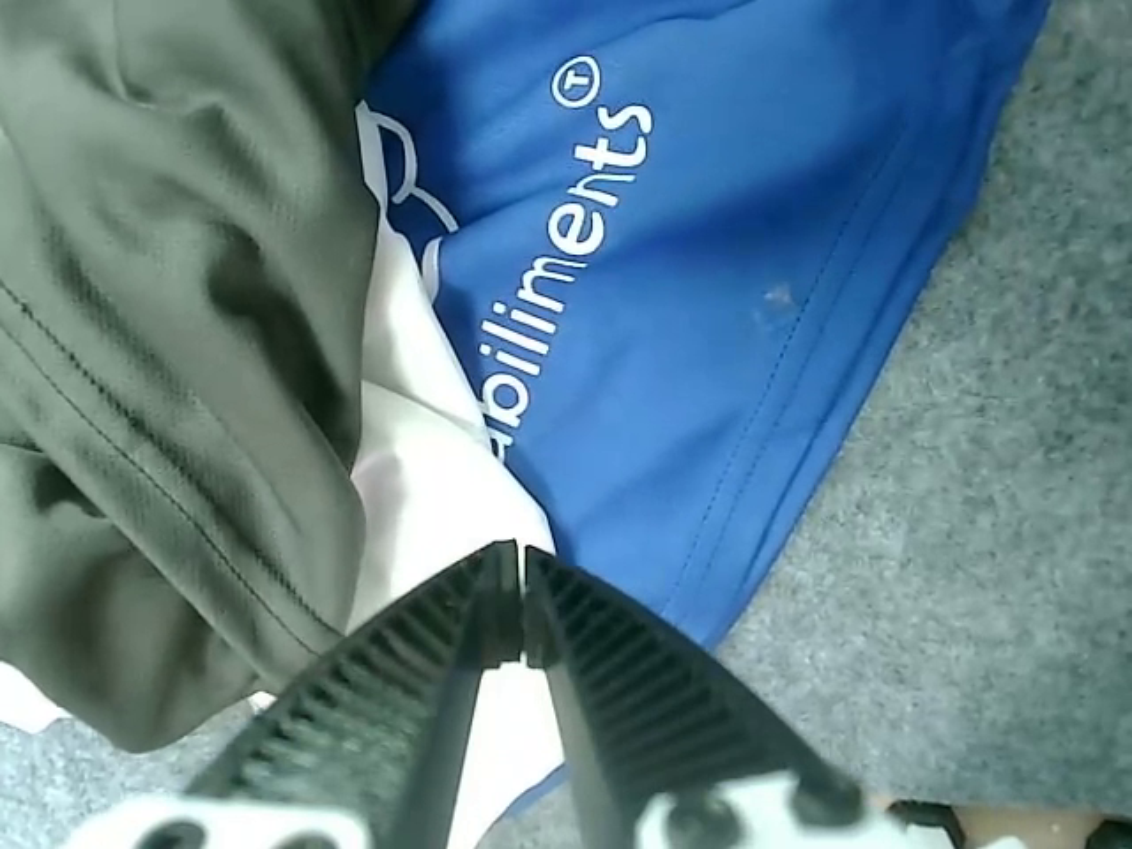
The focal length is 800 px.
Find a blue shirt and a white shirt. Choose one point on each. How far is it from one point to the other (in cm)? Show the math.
Blue shirt: at (710, 267), depth ≈ 19.9 cm
White shirt: at (418, 480), depth ≈ 21.2 cm
Difference in the image plane ≈ 9.2 cm
Depth difference = 21.2 - 19.9 = 1.3 cm
Distance = √(difference in the image plane² + depth difference²) = √(9.2² + 1.3²) = 9.3 cm
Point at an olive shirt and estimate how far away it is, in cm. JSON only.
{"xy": [160, 321], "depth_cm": 16.3}
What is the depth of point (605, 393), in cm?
21.3
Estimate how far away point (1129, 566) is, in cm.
20.6
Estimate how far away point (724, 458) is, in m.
0.21
